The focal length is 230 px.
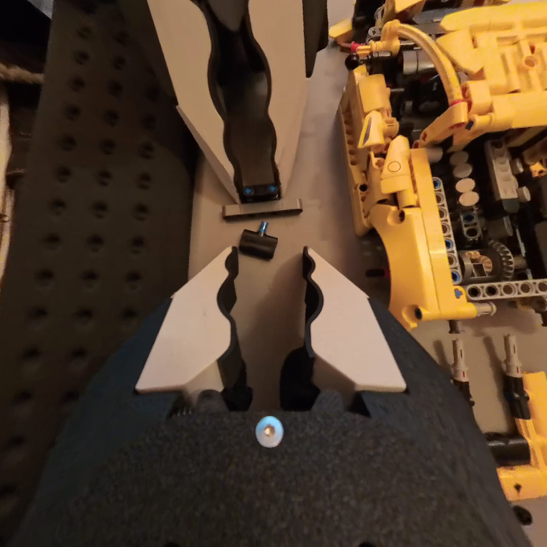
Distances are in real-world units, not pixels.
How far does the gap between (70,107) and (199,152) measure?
3.23 inches

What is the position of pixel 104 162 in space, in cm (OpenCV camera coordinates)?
(-10.7, -7.0, 14.6)

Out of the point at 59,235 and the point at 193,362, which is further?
the point at 59,235

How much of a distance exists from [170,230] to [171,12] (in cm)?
10.2

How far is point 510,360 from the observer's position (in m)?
0.135

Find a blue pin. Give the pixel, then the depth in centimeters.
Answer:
(263,229), 15.4 centimeters

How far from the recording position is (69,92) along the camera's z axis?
0.496ft

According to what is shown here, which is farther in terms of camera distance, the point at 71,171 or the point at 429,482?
the point at 71,171

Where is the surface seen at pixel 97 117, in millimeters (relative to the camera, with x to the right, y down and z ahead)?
(-115, -102, 150)

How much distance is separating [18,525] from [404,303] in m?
0.215

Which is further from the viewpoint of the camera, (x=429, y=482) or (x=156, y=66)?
(x=156, y=66)

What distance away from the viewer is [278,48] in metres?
0.112

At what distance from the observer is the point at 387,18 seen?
0.150 m

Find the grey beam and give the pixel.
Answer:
[262,211]

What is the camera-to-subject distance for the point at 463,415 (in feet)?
0.183

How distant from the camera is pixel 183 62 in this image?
0.113 metres

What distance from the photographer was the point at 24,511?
0.112 meters

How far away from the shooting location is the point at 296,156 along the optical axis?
17.0 centimetres

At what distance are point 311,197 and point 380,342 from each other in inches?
4.67
